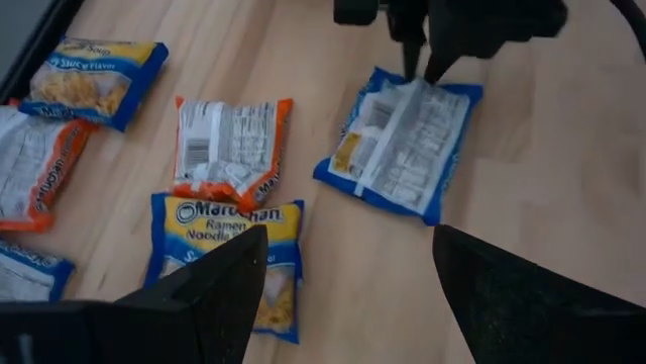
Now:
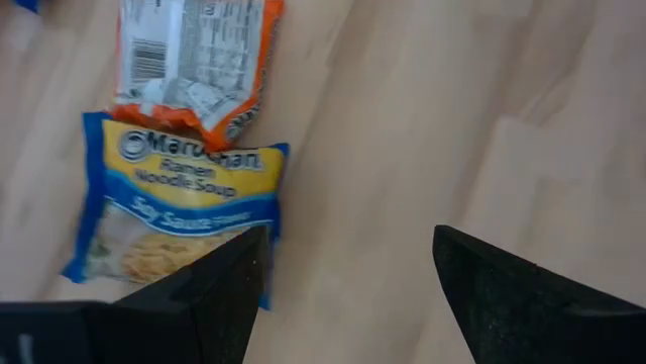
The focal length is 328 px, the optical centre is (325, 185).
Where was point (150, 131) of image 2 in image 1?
[198, 201]
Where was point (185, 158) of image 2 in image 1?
[224, 217]
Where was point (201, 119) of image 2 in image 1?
[235, 188]
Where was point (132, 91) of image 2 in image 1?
[186, 174]
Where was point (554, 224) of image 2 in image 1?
[547, 243]
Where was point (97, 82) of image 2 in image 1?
[160, 174]
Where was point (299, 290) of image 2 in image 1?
[323, 327]
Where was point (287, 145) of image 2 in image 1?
[302, 201]
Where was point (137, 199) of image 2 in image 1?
[189, 253]
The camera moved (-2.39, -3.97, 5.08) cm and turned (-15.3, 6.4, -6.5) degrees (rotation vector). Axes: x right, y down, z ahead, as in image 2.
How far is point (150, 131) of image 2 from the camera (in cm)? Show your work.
Match in image 1: (198, 201)
Lens distortion: small
Without the rotation = (198, 201) rotated by (15.3, -6.4, 6.5) degrees = (153, 93)
Parallax in y = 93 - 131 = -38 px
Pixels from centre = 93 - 185 = -92 px
Depth = (focal length * move down - pixels from centre * move ahead) / parallax = (328 * (-3.97) - (-92) * 5.08) / (-38) = (-1302.16 - (-467.36)) / (-38) = -834.8 / (-38) = 22.0 cm
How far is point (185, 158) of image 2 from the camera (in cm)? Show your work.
Match in image 1: (224, 217)
Lens distortion: small
Without the rotation = (224, 217) rotated by (15.3, -6.4, 6.5) degrees = (182, 114)
Parallax in y = 114 - 158 = -44 px
Pixels from centre = 114 - 185 = -71 px
Depth = (focal length * move down - pixels from centre * move ahead) / parallax = (328 * (-3.97) - (-71) * 5.08) / (-44) = (-1302.16 - (-360.68)) / (-44) = -941.48 / (-44) = 21.4 cm
